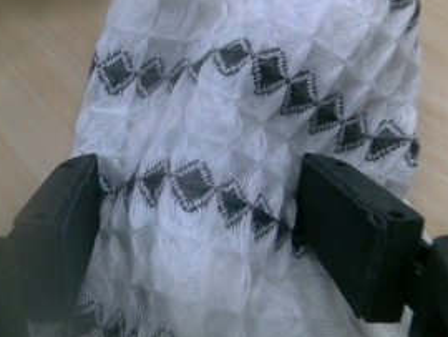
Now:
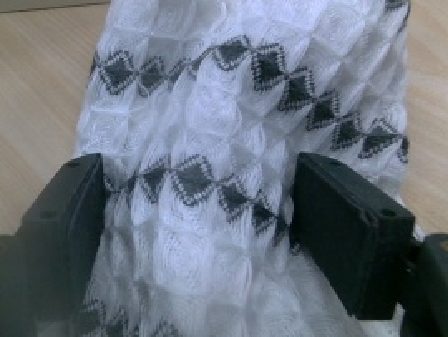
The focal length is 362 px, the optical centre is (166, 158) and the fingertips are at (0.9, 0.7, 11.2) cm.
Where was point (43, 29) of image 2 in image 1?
[48, 27]
